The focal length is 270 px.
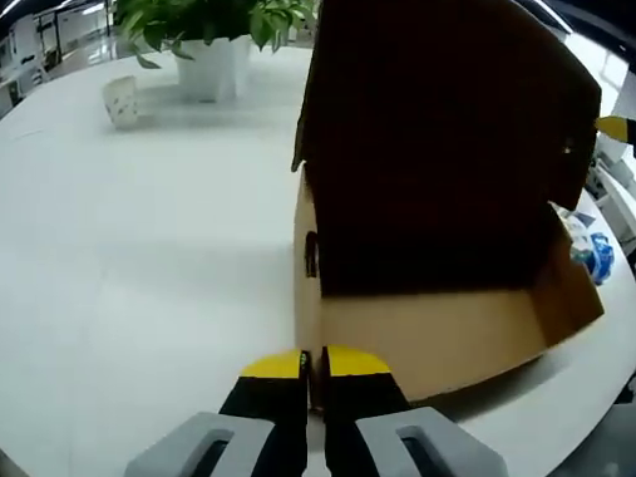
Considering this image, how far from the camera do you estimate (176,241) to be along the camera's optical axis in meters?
0.228

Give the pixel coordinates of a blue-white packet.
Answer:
(593,250)

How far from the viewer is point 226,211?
0.855 feet

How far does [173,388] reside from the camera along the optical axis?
0.494 ft

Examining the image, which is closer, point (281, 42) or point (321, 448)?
point (321, 448)

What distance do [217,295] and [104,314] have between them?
0.362ft

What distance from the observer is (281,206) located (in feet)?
0.905

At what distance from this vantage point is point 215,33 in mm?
292

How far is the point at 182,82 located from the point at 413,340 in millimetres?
529

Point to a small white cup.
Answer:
(122, 101)

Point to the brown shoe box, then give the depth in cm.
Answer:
(424, 338), 19.3 cm

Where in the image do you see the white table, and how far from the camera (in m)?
(109,270), 0.195 m

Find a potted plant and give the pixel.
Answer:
(217, 4)

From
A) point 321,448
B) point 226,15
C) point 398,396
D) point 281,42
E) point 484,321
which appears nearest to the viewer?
point 398,396

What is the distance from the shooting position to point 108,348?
0.502 ft

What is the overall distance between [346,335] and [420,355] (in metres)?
0.063

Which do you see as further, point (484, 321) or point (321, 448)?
point (484, 321)

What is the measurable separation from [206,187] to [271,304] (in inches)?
6.22

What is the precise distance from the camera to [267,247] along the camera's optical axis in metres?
0.241

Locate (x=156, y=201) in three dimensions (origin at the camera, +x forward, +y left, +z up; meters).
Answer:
(0.254, 0.179, 0.041)

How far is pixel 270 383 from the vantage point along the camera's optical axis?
0.264 feet

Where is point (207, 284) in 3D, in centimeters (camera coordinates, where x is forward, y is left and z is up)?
(20.9, 9.3, -3.9)
